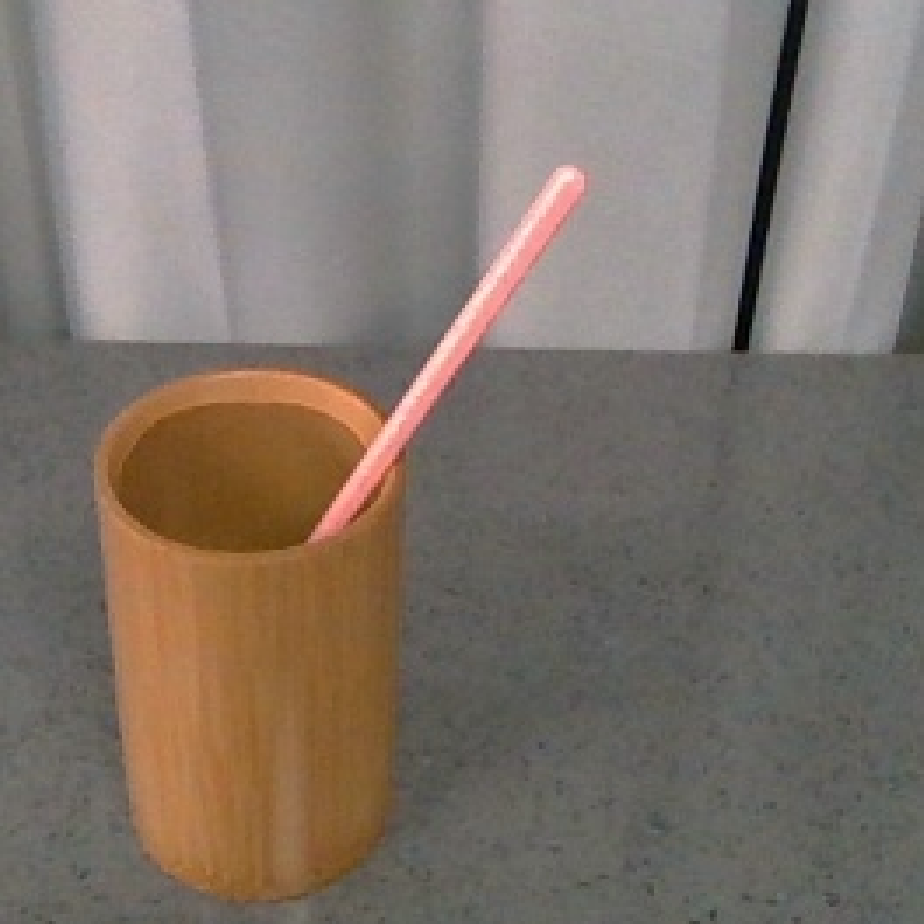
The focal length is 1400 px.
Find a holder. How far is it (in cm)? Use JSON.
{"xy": [250, 645], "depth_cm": 33.7}
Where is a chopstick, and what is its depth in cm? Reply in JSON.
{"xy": [442, 355], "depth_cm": 33.7}
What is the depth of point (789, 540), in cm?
53.0
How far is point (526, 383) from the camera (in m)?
0.624
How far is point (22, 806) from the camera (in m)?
0.421
